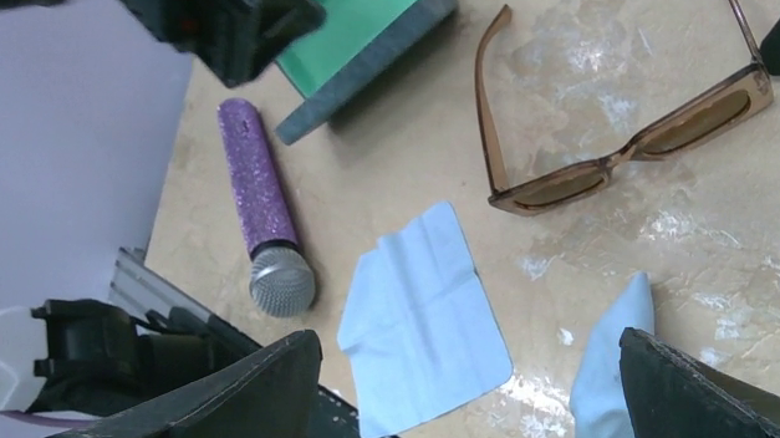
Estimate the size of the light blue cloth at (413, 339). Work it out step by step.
True span: about 13.5 cm
Edge pixels: (377, 245), (442, 414)
Span in pixels = sqrt((442 - 377)^2 + (414 - 245)^2) = 181 px
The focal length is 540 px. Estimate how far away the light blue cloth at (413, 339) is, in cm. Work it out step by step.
Depth = focal length * true span / span in pixels = 540 * 13.5 / 181 = 40.3 cm
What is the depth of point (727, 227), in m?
0.261
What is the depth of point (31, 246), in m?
0.628
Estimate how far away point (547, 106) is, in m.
0.332
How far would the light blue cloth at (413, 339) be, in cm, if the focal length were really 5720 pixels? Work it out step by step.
Depth = focal length * true span / span in pixels = 5720 * 13.5 / 181 = 426.6 cm
